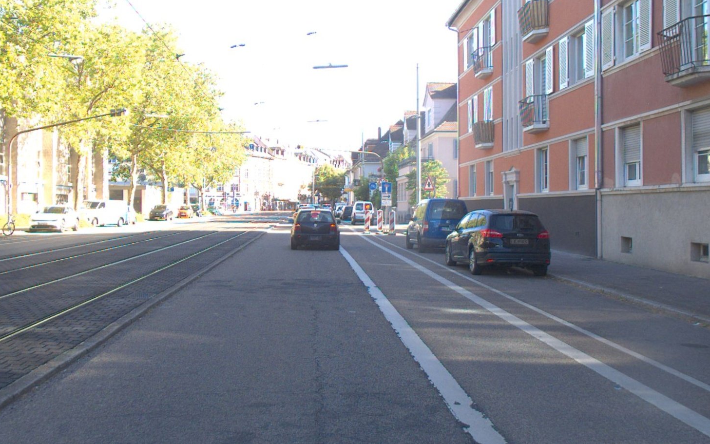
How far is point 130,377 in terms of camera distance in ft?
22.4

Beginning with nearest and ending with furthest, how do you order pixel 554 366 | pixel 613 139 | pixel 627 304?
pixel 554 366 → pixel 627 304 → pixel 613 139

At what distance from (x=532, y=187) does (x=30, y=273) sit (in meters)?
18.8

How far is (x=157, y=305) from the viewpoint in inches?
456

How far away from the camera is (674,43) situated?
17886mm

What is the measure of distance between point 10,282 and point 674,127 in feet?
47.2

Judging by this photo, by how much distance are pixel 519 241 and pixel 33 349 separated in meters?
12.3

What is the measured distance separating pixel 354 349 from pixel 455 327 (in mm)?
2184

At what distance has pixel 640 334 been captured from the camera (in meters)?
10.3

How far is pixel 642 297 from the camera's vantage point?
14051mm

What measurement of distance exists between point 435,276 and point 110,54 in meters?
36.3

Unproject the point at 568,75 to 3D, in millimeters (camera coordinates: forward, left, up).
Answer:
(24997, -6737, 4390)

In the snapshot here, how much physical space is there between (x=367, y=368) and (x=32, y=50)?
3905 centimetres

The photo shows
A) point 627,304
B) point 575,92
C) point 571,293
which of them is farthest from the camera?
point 575,92

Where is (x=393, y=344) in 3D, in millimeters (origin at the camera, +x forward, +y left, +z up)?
(8868, -428, -1304)

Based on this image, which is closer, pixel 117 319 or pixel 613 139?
pixel 117 319

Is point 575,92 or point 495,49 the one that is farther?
point 495,49

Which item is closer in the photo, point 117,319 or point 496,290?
point 117,319

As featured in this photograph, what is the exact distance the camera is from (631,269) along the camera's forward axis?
1887 cm

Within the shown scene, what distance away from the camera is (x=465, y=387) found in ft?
22.4

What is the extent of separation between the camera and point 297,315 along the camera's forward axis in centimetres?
1104

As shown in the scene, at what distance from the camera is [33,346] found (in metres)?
7.86

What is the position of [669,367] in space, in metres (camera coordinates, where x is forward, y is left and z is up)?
(8.09, -3.15, -1.39)
